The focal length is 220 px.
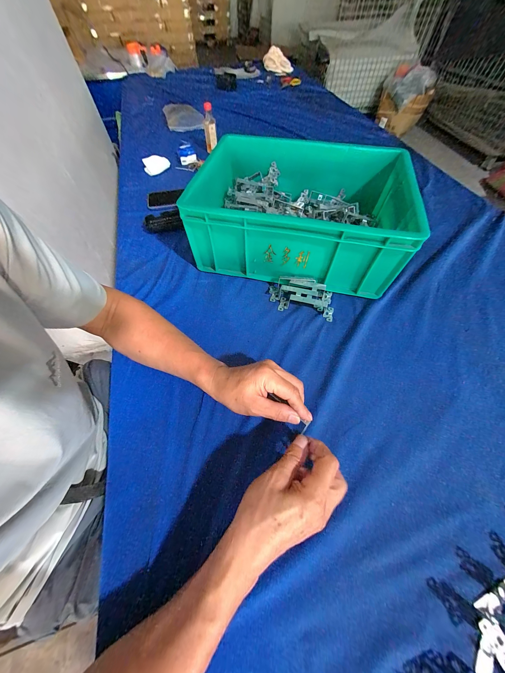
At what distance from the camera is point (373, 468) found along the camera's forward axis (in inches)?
11.73

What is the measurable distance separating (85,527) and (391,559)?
41.6cm

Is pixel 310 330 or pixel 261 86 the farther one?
pixel 261 86

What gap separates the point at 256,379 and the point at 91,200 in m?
1.180

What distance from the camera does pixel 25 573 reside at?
28.6cm

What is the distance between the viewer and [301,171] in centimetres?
54.1

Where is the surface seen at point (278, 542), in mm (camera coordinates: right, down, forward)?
(24, 189, 205)

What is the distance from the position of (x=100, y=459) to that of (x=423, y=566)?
18.47 inches

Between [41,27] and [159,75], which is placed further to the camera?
[159,75]

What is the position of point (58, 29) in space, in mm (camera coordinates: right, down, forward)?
(-807, -1273, 925)

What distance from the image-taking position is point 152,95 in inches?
39.77

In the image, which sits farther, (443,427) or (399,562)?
(443,427)

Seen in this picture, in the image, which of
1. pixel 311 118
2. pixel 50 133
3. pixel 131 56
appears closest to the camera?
pixel 50 133

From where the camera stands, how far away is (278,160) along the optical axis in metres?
0.529

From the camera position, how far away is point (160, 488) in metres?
0.321

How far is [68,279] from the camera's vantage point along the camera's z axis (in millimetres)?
266

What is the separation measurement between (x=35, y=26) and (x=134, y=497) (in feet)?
5.030

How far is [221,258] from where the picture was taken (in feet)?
1.504

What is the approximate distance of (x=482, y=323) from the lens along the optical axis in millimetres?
421

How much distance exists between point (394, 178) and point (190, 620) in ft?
2.355

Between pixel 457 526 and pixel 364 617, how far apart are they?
0.148 meters

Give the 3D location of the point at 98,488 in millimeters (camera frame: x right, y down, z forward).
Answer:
(-230, 226, 333)

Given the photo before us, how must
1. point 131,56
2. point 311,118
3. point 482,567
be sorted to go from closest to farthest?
point 482,567
point 311,118
point 131,56
